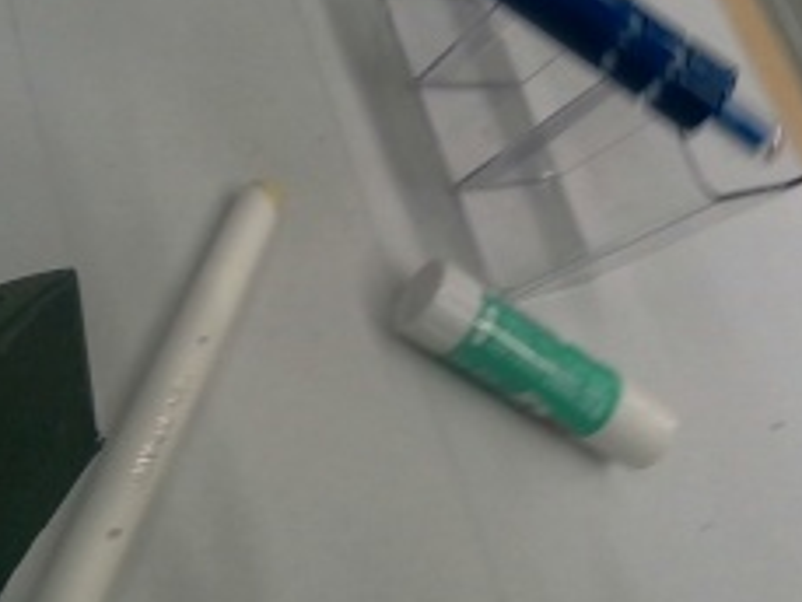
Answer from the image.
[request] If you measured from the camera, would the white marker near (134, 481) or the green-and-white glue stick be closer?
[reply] The white marker.
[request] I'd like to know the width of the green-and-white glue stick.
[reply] 1.0 in.
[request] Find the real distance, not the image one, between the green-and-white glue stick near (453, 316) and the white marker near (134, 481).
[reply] 3.7 in.
